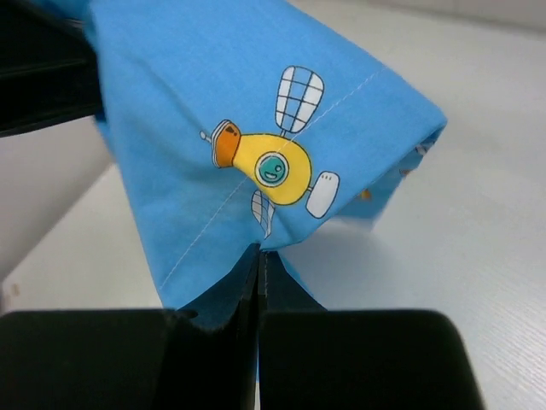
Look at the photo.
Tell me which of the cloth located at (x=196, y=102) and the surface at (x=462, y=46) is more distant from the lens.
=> surface at (x=462, y=46)
